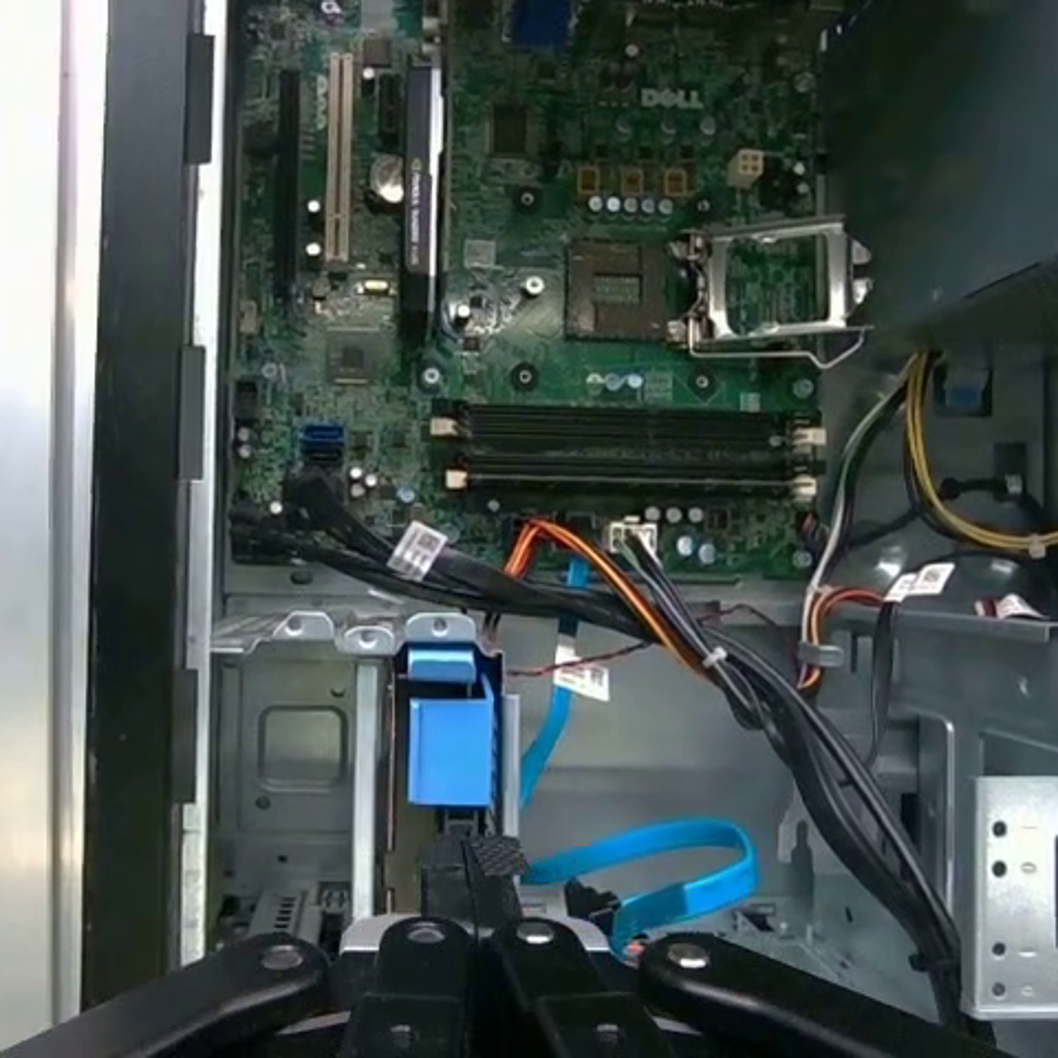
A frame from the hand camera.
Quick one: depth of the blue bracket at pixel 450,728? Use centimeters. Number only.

21.8

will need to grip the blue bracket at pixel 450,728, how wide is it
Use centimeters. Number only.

2.1

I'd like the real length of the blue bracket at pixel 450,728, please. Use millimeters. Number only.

39

